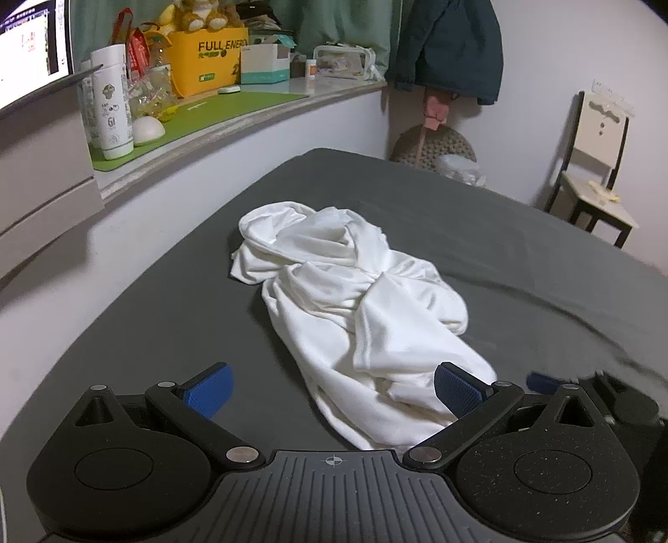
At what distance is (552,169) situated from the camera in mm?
1297

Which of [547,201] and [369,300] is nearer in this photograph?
[369,300]

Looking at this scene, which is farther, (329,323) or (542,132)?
(542,132)

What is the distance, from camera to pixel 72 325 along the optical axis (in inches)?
10.95

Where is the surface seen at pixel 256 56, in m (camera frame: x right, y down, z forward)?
(-0.243, -0.785, 0.826)

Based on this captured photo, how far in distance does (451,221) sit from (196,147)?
17.17 inches

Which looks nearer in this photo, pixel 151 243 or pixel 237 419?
pixel 237 419

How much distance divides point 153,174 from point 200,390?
0.360 meters

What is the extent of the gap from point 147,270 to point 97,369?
162 millimetres

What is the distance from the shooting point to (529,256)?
1.490ft

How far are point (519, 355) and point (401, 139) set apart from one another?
1.580 m

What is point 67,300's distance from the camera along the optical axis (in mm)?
266

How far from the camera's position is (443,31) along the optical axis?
2.925 ft

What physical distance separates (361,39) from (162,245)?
122.5 centimetres

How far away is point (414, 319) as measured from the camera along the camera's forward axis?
0.273 meters

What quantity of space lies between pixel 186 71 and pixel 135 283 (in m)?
0.752

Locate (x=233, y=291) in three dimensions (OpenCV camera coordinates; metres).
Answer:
(-0.112, 0.010, 0.356)

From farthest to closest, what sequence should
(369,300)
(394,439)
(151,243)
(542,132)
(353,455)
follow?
1. (542,132)
2. (151,243)
3. (369,300)
4. (394,439)
5. (353,455)

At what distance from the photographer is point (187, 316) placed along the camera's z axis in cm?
32.3

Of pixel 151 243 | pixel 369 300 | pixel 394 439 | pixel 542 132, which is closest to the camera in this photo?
pixel 394 439

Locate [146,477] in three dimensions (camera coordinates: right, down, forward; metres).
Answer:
(-0.036, 0.039, 0.045)

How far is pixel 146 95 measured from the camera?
40.2 cm

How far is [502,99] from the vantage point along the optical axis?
1227 millimetres
